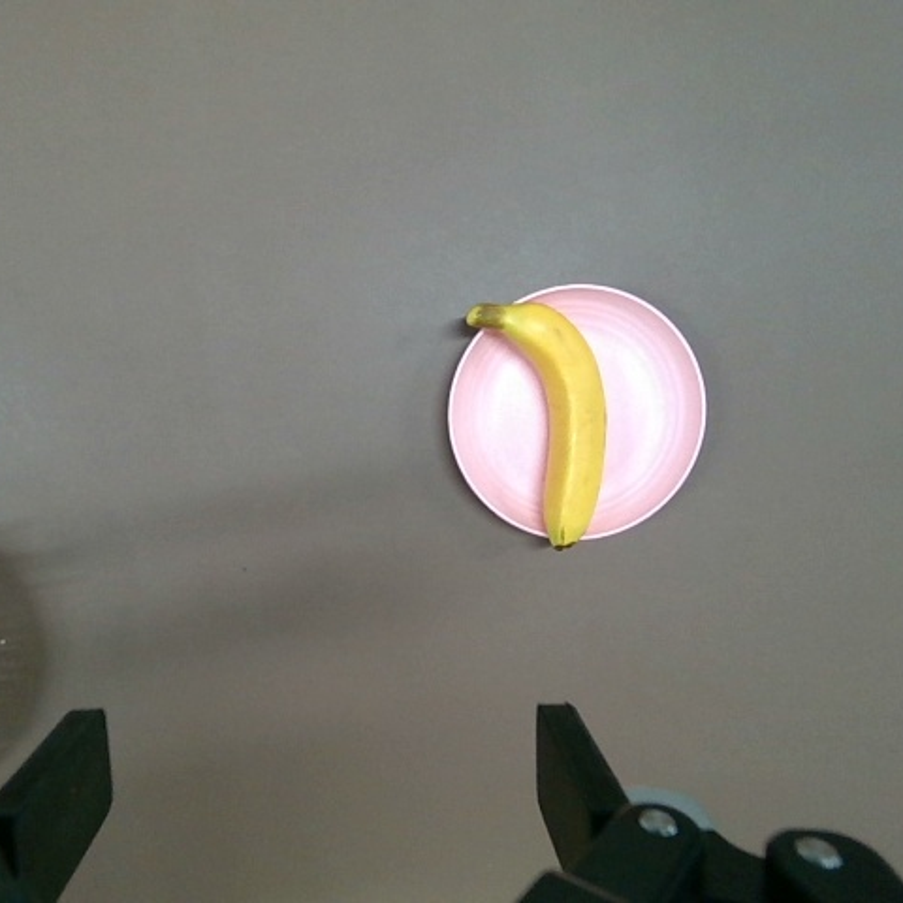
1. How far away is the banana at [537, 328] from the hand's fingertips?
423mm.
